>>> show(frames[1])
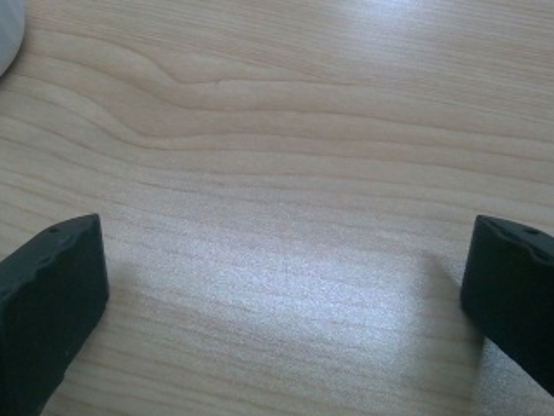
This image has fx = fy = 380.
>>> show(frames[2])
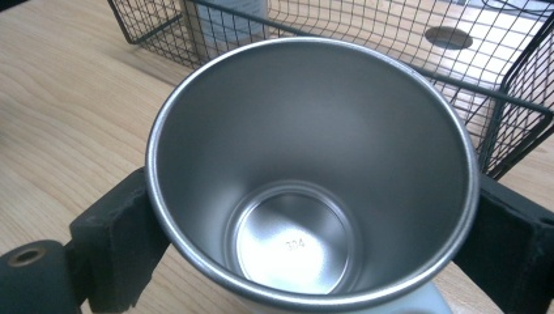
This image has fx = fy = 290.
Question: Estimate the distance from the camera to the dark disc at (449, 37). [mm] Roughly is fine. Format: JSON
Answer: {"result_mm": 319}

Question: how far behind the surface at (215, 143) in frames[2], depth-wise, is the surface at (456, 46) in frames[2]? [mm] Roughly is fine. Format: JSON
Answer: {"result_mm": 210}

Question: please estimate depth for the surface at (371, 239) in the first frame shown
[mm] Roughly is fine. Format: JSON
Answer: {"result_mm": 109}

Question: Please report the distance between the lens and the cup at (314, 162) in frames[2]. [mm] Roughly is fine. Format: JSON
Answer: {"result_mm": 125}

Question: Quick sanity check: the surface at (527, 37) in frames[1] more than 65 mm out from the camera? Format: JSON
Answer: {"result": true}

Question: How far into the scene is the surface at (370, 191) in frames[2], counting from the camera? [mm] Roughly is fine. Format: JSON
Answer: {"result_mm": 110}

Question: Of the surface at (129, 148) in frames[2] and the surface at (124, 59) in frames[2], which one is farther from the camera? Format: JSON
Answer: {"result": "surface at (124, 59) in frames[2]"}

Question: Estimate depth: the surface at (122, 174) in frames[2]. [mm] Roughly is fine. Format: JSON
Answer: {"result_mm": 221}

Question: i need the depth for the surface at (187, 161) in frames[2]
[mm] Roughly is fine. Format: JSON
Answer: {"result_mm": 87}

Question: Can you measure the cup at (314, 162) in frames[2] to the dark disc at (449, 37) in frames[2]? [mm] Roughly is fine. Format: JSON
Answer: {"result_mm": 297}

